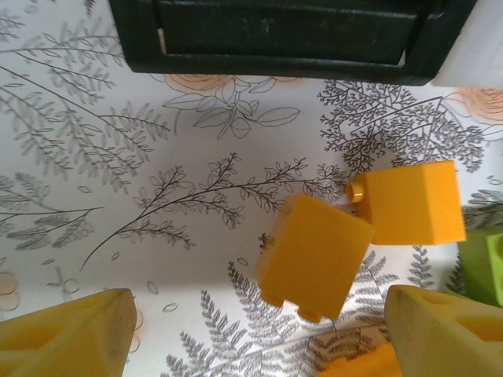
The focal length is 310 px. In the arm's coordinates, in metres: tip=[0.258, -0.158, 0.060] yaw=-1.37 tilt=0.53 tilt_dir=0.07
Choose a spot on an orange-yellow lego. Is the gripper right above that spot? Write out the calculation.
Orange-yellow lego: pixel (314, 254)
Going straight down, the gripper lands at: (255, 285)
Offset right in the image ≈ 0.022 m
Offset up in the image ≈ 0.011 m
Image right, in the arm's axes = (cos(yaw), sin(yaw)) = (cos(-1.37), sin(-1.37)) = (0.199, -0.980)
Image up, in the arm's axes = (-sin(yaw), cos(yaw)) = (0.980, 0.199)
Move = offset right * image right + offset up * image up = 0.022 * (0.199, -0.980) + 0.011 * (0.980, 0.199) = (0.015, -0.019) m
New position = tip + move = (0.258, -0.158) + (0.015, -0.019) = (0.273, -0.177) m
Distance to move = sqrt(0.015^2 + (-0.019)^2) = 0.024 m
Lined up (within 0.02 m)? 0.024 >= 0.02, so no
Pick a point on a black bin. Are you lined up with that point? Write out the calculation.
Black bin: pixel (274, 31)
Going straight down, the gripper lands at: (255, 285)
Offset right in the image ≈ 0.007 m
Offset up in the image ≈ 0.091 m
Image right, in the arm's axes = (cos(yaw), sin(yaw)) = (cos(-1.37), sin(-1.37)) = (0.199, -0.980)
Image up, in the arm's axes = (-sin(yaw), cos(yaw)) = (0.980, 0.199)
Move = offset right * image right + offset up * image up = 0.007 * (0.199, -0.980) + 0.091 * (0.980, 0.199) = (0.091, 0.011) m
New position = tip + move = (0.258, -0.158) + (0.091, 0.011) = (0.349, -0.147) m
Distance to move = sqrt(0.091^2 + 0.011^2) = 0.092 m
Lined up (within 0.02 m)? 0.092 >= 0.02, so no
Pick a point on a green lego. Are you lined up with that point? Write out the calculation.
Green lego: pixel (481, 263)
Going straight down, the gripper lands at: (255, 285)
Offset right in the image ≈ 0.102 m
Offset up in the image ≈ 0.003 m
Image right, in the arm's axes = (cos(yaw), sin(yaw)) = (cos(-1.37), sin(-1.37)) = (0.199, -0.980)
Image up, in the arm's axes = (-sin(yaw), cos(yaw)) = (0.980, 0.199)
Move = offset right * image right + offset up * image up = 0.102 * (0.199, -0.980) + 0.003 * (0.980, 0.199) = (0.023, -0.099) m
New position = tip + move = (0.258, -0.158) + (0.023, -0.099) = (0.281, -0.257) m
Distance to move = sqrt(0.023^2 + (-0.099)^2) = 0.102 m
Lined up (within 0.02 m)? 0.102 >= 0.02, so no
